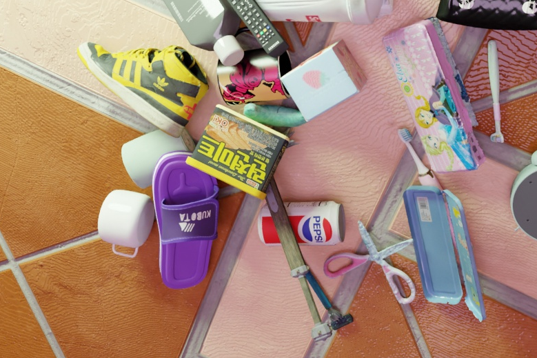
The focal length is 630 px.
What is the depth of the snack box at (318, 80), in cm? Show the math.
Opposite edges: (292, 100), (356, 62)
True size across the line of sight: about 11.2 cm
Size in pixels = sqrt((356 - 292)^2 + (100 - 62)^2) = 74 px
Distance = focal length * true size / size in pixels = 630 * 11.2 / 74 = 95.4 cm
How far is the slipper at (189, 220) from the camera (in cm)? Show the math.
Opposite edges: (185, 151), (185, 288)
True size across the line of sight: about 22.4 cm
Size in pixels = 288 - 151 = 137 px
Distance = focal length * true size / size in pixels = 630 * 22.4 / 137 = 103.0 cm
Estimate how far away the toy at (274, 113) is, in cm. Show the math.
Opposite edges: (243, 112), (304, 118)
True size across the line of sight: about 9.7 cm
Size in pixels = sqrt((304 - 243)^2 + (118 - 112)^2) = 61 px
Distance = focal length * true size / size in pixels = 630 * 9.7 / 61 = 100.2 cm
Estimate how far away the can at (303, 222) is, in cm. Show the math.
Opposite edges: (257, 222), (344, 222)
True size across the line of sight: about 14.3 cm
Size in pixels = 344 - 257 = 87 px
Distance = focal length * true size / size in pixels = 630 * 14.3 / 87 = 103.6 cm
